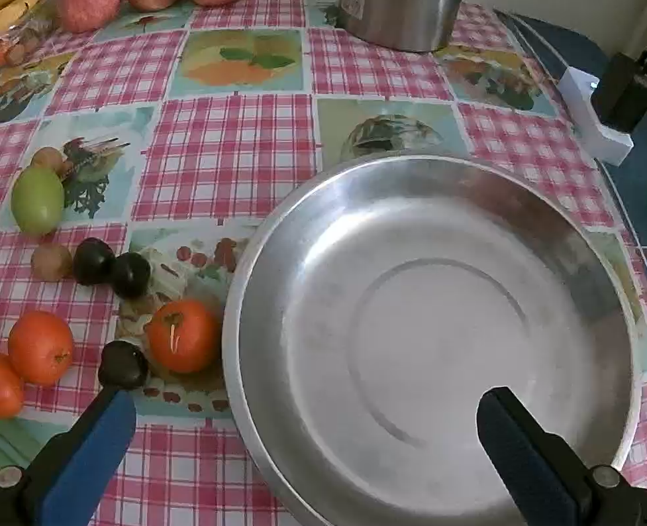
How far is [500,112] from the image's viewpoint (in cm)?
32.2

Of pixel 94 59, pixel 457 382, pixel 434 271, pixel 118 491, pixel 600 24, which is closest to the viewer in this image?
pixel 118 491

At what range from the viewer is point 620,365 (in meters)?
0.186

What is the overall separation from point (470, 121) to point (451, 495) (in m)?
0.277

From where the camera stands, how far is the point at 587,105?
0.313m

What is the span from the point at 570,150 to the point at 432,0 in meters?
0.187

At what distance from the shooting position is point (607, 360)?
0.640 ft

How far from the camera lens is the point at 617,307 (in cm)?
20.0

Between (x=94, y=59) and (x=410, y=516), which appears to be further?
(x=94, y=59)

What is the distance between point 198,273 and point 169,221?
4.3 centimetres

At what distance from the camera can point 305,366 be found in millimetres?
201

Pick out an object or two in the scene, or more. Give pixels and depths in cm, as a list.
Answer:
- steel bowl [557,241]: 23.2 cm

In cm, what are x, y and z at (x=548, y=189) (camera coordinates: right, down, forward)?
(17.8, -5.9, 28.2)

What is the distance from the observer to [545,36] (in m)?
0.437

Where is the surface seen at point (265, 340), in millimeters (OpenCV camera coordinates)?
(-28, 38, 194)

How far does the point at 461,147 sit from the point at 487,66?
14.9 cm

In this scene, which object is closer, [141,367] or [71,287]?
[141,367]

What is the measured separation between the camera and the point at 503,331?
22.1cm
